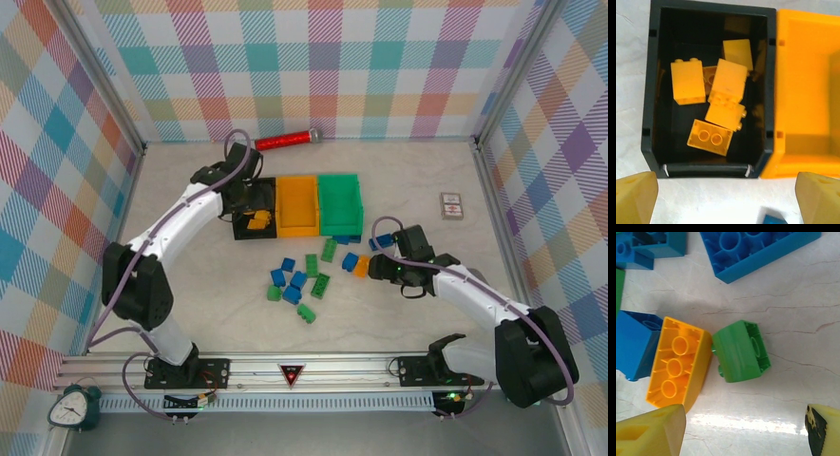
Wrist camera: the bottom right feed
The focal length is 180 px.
Question: Left or right: which way must the jaws travel to line up with the blue brick at 632,344?
Answer: left

Question: Distance between end-effector fingertips and the small green brick at 740,351? Report lengths in cm.
Answer: 3.2 centimetres

Question: In the wrist camera's image, what's the vertical gap between the blue brick at 632,344 and the gripper's pointing direction? Report lengths in cm.
Answer: up: 1.9 centimetres

Question: Along the gripper's axis, how far is the blue brick at 632,344 ahead of the jaws? Report lengths in cm.
Answer: 4.1 centimetres

